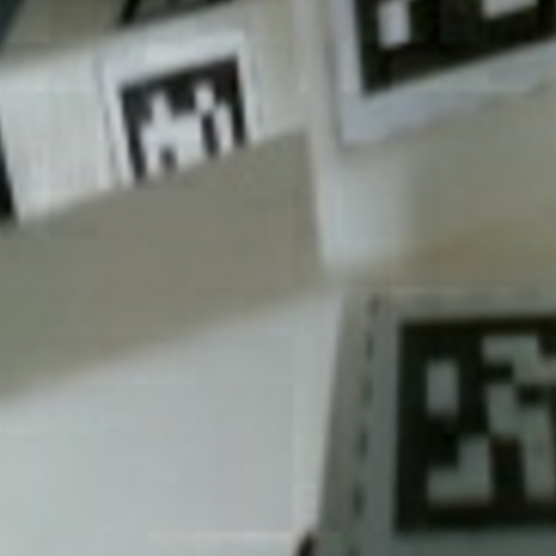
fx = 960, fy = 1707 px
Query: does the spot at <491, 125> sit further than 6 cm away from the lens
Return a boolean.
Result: true
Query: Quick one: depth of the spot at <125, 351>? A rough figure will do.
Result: approx. 11 cm
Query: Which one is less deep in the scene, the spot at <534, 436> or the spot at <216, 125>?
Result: the spot at <534, 436>
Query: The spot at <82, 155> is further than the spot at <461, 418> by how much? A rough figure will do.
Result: approx. 11 cm
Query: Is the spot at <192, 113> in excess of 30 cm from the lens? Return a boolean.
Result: false
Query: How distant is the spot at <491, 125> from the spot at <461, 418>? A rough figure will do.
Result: approx. 3 cm
